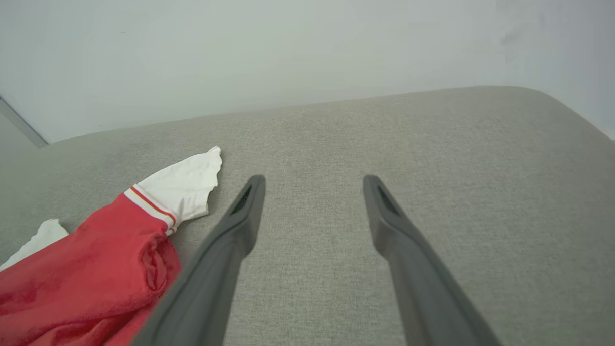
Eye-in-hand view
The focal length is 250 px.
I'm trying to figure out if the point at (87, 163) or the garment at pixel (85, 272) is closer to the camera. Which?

Should be the garment at pixel (85, 272).

